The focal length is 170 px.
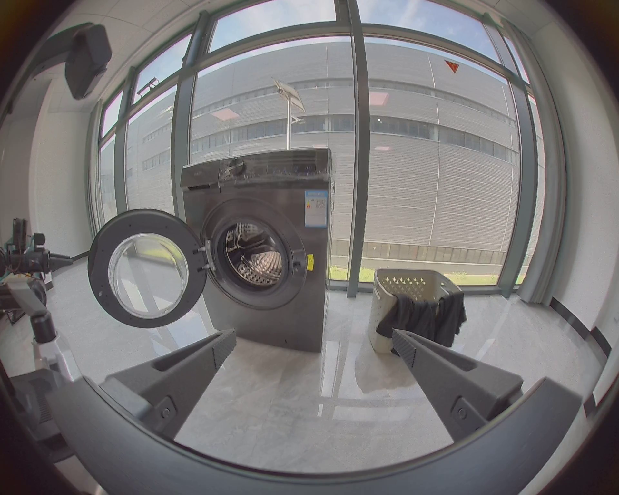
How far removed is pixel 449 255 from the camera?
1035mm

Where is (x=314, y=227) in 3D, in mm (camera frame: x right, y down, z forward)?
(12, -62, 504)

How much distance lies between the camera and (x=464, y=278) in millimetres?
1064

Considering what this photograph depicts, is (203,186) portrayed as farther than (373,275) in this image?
No

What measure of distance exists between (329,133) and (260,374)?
1352mm

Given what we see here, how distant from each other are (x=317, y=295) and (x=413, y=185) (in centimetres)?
93.5

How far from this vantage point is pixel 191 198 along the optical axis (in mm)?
552

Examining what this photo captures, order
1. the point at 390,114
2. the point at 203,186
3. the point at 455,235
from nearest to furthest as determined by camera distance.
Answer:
the point at 203,186
the point at 390,114
the point at 455,235

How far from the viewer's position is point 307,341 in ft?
2.172

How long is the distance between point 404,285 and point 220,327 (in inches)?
38.58

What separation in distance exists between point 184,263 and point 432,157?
57.01 inches

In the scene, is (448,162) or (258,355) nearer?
(258,355)

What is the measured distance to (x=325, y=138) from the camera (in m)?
0.963

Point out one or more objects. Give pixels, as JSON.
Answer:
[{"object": "machine", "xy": [264, 244]}]

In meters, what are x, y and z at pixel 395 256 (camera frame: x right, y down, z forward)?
(0.603, 0.062, 1.117)

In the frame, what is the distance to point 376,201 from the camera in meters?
1.025

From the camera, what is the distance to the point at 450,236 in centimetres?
99.3

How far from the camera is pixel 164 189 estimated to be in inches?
51.78
